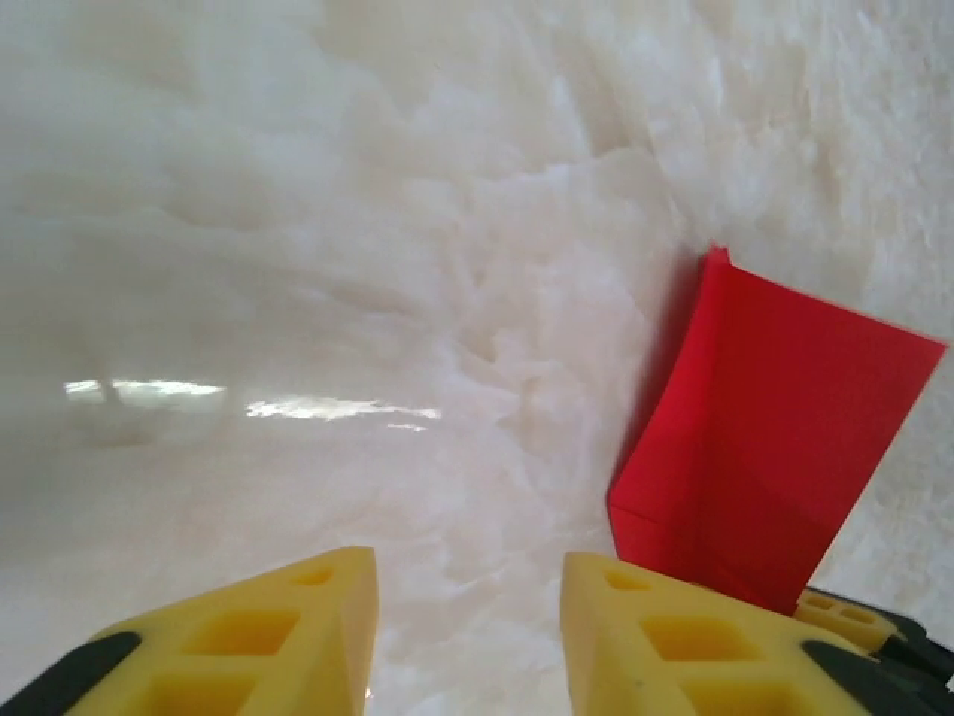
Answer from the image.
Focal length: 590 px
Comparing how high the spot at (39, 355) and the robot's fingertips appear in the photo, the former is higher.
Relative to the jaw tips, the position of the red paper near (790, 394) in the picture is higher.
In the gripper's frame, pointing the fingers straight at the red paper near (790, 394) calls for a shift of 10.4 centimetres to the right and 2.1 centimetres down.
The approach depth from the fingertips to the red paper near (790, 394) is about 9.8 centimetres.
